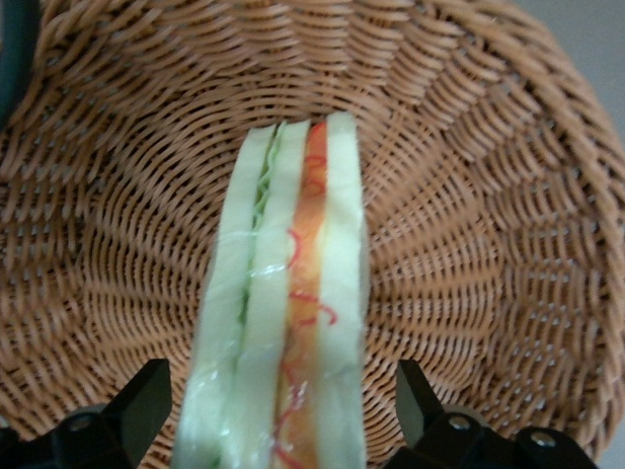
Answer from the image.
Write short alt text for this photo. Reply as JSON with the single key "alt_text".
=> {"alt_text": "A wrapped sandwich with a sausage-like filling and red sauce in a round wicker basket, with black gripper fingers at the bottom edge."}
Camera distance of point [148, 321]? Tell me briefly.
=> 20.5 cm.
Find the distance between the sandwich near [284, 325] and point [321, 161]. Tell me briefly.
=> The distance is about 6.5 cm.
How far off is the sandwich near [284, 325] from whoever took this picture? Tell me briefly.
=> The sandwich near [284, 325] sits about 11.5 cm away.
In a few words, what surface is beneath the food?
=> Woven brown wicker
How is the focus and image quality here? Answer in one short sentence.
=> The image is slightly soft and grainy, but the main objects are still easy to make out.
